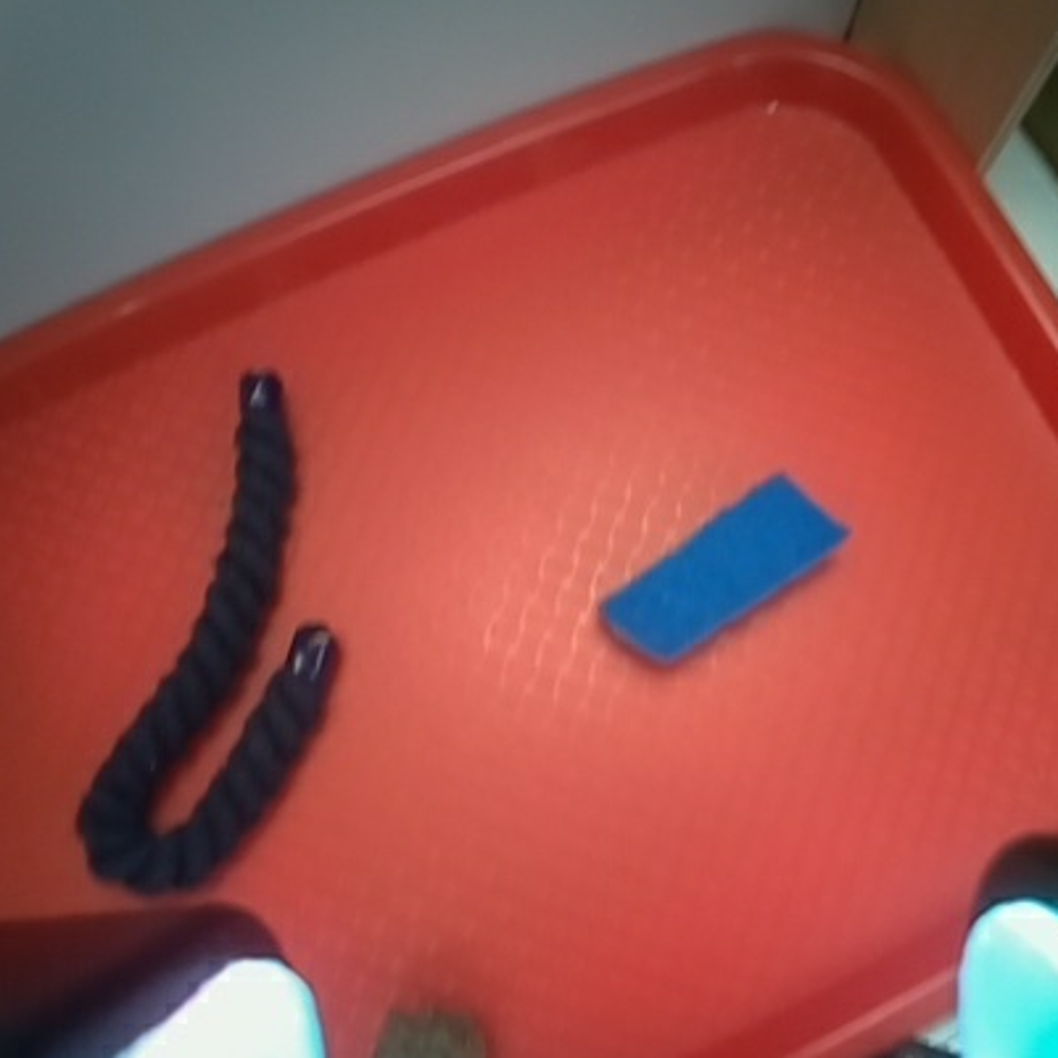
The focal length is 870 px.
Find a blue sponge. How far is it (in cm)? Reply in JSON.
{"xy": [766, 536], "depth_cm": 25.9}
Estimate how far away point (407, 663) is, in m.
0.26
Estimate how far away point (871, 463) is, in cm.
27.7
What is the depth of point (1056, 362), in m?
0.28
